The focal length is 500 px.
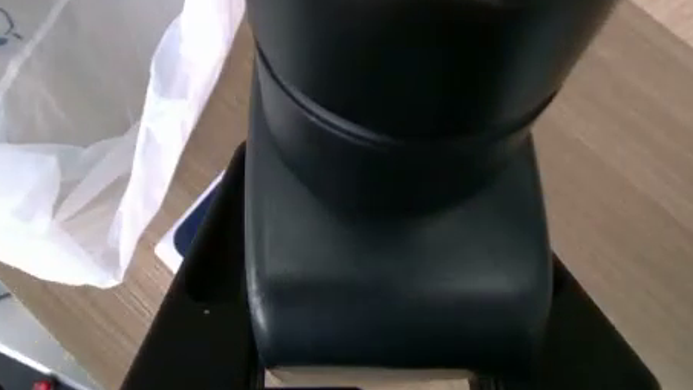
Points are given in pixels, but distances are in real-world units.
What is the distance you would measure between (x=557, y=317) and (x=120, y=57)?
367mm

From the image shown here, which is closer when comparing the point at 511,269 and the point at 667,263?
the point at 511,269

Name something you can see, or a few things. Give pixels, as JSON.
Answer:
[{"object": "scanner", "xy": [190, 219]}]

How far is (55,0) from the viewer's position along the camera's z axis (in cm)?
36.4

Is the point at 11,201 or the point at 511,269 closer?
the point at 511,269

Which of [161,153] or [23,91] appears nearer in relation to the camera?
[161,153]

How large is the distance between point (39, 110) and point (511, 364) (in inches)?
15.27

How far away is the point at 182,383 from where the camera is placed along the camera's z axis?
71 mm

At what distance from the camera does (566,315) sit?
0.084 meters

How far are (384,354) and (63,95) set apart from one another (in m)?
0.372

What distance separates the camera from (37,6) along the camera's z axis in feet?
1.190

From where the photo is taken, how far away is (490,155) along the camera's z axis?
0.061 metres

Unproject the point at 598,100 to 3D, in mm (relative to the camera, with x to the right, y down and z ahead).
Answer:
(191, -72, 387)

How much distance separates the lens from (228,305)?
81 millimetres

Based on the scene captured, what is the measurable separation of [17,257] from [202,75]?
148mm

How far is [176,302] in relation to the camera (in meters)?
0.081

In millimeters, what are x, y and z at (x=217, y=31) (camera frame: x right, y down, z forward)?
(-70, -90, 263)

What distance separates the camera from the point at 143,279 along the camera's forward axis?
1.131 ft
